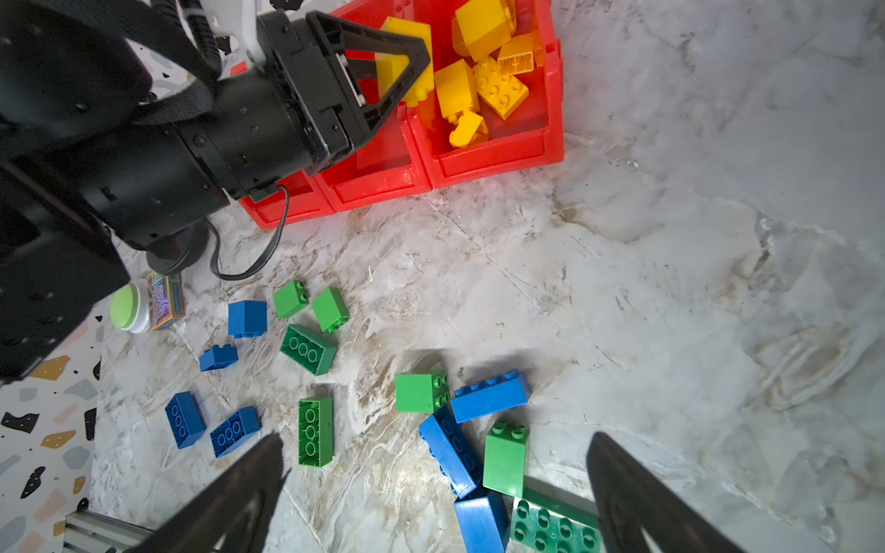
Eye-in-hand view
is the claw on the left of the green square brick seen at <508, 436>?
yes

If the square yellow lego seen at <456, 87> marks the destination, how far should the green square brick seen at <508, 436> travel left/right, up/down and forward/back as the camera sees it? In mm, please.
left: 40 mm, up: 288 mm and forward: 41 mm

